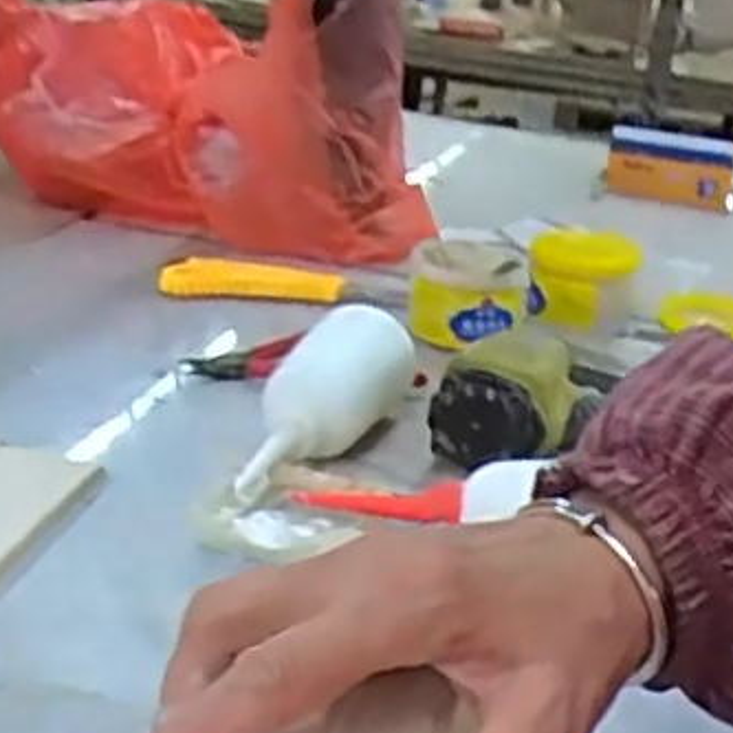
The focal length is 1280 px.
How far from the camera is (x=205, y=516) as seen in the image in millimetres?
615

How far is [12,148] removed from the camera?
107.7 cm

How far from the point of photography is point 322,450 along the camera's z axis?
672mm

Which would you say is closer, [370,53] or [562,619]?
[562,619]

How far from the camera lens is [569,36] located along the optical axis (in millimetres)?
2217

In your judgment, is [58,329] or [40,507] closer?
[40,507]

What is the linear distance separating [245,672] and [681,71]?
191.4cm

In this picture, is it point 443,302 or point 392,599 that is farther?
point 443,302

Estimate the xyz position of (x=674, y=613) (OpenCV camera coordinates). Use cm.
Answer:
(7.9, 6.3, 32.2)

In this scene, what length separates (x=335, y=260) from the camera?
3.352 ft

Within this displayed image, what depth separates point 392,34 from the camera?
3.434ft

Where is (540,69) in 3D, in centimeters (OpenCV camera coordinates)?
(30.0, -50.6, 223.5)

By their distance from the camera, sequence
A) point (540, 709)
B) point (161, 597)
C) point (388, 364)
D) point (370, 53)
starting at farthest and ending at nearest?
point (370, 53)
point (388, 364)
point (161, 597)
point (540, 709)

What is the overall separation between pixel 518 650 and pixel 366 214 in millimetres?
758

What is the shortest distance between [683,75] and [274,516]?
5.293ft

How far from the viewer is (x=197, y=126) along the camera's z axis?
110.1 centimetres

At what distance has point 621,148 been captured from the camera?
1.325 meters

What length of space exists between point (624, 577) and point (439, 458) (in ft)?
1.168

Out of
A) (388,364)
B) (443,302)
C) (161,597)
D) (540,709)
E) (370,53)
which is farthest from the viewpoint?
(370,53)

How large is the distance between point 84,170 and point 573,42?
1.362m

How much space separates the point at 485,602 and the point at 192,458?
0.416 meters

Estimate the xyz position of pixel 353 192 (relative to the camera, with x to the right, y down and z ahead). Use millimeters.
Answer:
(-10, -136, 1030)

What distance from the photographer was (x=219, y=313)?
89.8 cm
